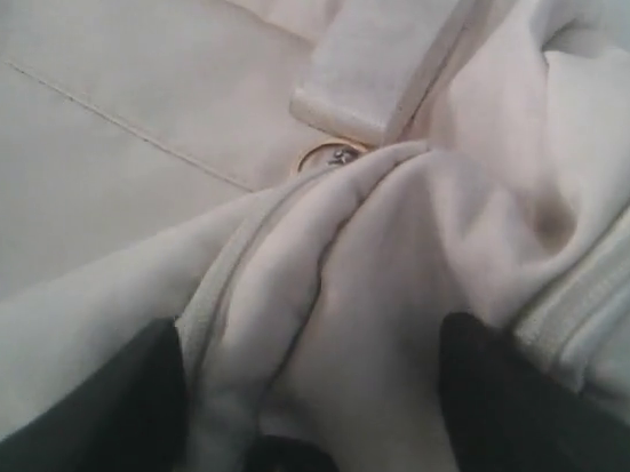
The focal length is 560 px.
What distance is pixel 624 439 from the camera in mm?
74

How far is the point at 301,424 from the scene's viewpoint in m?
0.114

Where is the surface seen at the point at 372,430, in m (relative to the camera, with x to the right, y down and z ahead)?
(0.011, 0.039, 0.116)

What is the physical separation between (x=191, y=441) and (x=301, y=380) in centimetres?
2.4

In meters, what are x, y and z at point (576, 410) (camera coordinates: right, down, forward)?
(0.036, 0.024, 0.081)

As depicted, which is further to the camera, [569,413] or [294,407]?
[294,407]

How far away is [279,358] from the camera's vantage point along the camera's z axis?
0.368ft

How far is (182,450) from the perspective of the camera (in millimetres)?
116

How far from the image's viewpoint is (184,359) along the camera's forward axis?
112mm

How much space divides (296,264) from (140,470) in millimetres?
45

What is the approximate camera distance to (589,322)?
0.102m

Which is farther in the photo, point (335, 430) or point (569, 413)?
point (335, 430)

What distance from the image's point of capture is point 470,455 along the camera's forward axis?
105 mm

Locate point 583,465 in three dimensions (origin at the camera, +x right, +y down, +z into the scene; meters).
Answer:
(0.031, 0.026, 0.067)

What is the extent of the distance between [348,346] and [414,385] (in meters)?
0.019

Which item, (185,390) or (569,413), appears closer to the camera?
(569,413)

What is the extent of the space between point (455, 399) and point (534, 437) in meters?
0.033

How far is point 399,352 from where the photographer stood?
0.389 ft

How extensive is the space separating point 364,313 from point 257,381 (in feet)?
0.081

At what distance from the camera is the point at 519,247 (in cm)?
11.1

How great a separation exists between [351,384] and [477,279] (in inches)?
1.28
